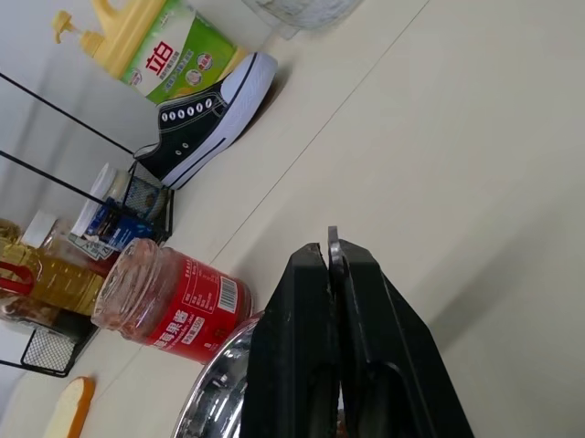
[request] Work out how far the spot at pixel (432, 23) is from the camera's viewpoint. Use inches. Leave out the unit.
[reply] 9.6
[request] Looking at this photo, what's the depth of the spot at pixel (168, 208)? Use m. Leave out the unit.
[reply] 0.541
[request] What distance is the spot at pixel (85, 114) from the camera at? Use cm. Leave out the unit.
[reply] 60.5
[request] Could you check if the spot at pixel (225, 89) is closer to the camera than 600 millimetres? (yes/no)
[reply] Yes
